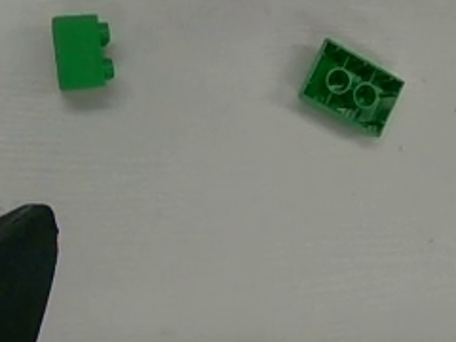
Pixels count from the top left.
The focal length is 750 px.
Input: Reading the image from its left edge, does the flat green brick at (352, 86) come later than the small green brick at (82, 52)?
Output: yes
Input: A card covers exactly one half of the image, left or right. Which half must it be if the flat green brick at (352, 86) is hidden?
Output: right
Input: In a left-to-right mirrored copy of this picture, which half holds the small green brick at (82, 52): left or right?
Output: right
